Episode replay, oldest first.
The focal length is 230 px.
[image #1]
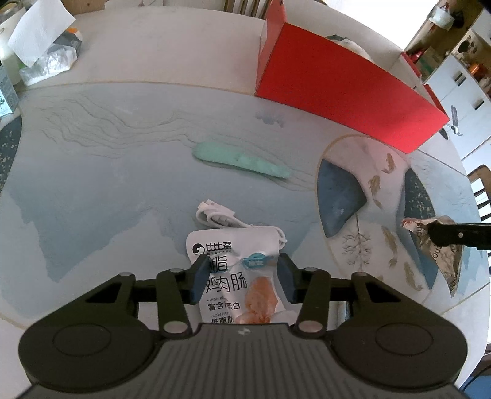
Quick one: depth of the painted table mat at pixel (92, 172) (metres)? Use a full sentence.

The z-distance from the camera to the painted table mat at pixel (92, 172) is 0.173 m.

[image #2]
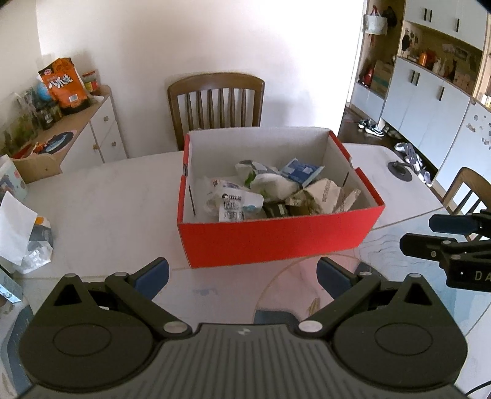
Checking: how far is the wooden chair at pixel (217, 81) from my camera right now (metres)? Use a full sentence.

The wooden chair at pixel (217, 81) sits 0.942 m from the camera.

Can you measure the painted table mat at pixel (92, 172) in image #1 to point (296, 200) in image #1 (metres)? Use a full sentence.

A string stretched from the painted table mat at pixel (92, 172) in image #1 to point (296, 200) in image #1 would measure 0.194 m.

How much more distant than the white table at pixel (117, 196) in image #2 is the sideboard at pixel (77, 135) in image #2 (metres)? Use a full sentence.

Compared with the white table at pixel (117, 196) in image #2, the sideboard at pixel (77, 135) in image #2 is farther from the lens by 0.151 m.

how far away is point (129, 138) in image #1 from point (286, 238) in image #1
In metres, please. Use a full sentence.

Point (286, 238) in image #1 and point (129, 138) in image #1 sit about 0.175 m from each other.

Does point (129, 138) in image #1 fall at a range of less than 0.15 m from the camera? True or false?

False.

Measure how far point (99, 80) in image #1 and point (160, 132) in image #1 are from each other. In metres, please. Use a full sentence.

A straight line from point (99, 80) in image #1 to point (160, 132) in image #1 would be 0.137 m long.

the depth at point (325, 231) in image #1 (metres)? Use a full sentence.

The z-distance from the camera to point (325, 231) in image #1 is 0.208 m.

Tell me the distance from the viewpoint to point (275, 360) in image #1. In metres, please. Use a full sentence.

Point (275, 360) in image #1 sits 0.046 m from the camera.

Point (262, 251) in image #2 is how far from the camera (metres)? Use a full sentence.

Point (262, 251) in image #2 appears at a camera distance of 0.307 m.

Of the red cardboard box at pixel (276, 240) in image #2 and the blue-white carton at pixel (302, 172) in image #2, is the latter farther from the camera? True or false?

True.

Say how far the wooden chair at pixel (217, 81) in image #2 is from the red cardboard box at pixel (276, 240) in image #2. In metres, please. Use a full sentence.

In the real scene, the wooden chair at pixel (217, 81) in image #2 and the red cardboard box at pixel (276, 240) in image #2 are separated by 0.912 m, point to point.

